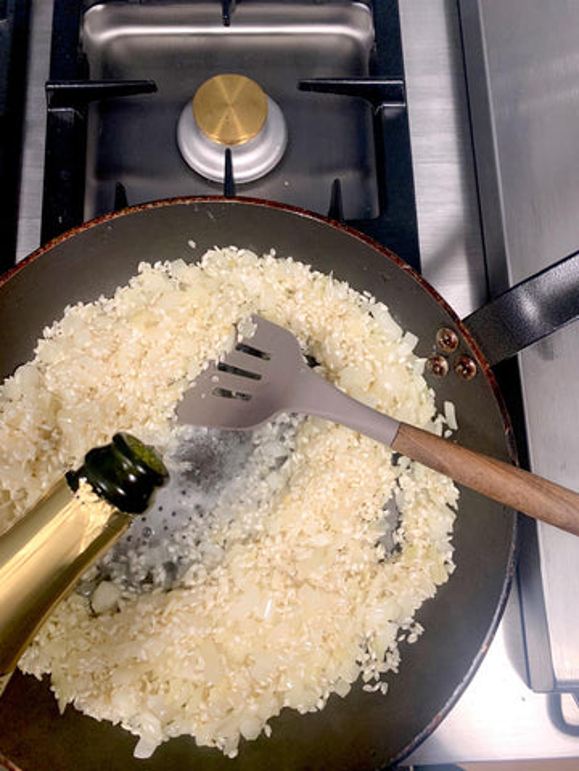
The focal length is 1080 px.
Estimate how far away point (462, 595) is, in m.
0.603
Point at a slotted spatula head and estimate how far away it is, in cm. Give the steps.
Position in the image: (246, 381)
Opposite edges: (190, 424), (298, 342)
Size in pixels = sqrt((298 - 190)**2 + (424 - 342)**2) = 136 px
Actual size ~ 7.4 cm
Depth = focal length * actual size / size in pixels = 1080 * 7.4 / 136 = 58.8 cm
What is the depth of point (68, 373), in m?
0.623
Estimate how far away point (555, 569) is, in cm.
59.9
